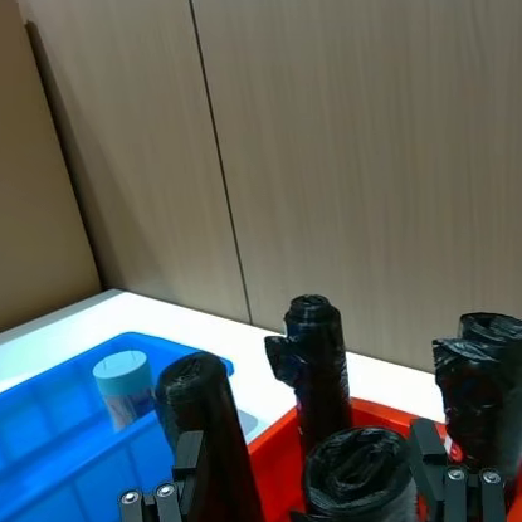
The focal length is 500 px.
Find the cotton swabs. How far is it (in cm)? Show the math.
Position in the image: (126, 383)
Edges: (103, 397), (151, 377)
Apparent size = √((151 - 103)² + (397 - 377)²) = 52 px
Physical size ≈ 4.5 cm
Distance from the camera = focal length × physical size / apparent size = 500 × 4.5 / 52 = 43.3 cm
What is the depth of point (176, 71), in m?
0.629
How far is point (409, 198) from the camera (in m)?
0.478
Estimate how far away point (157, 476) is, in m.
0.411
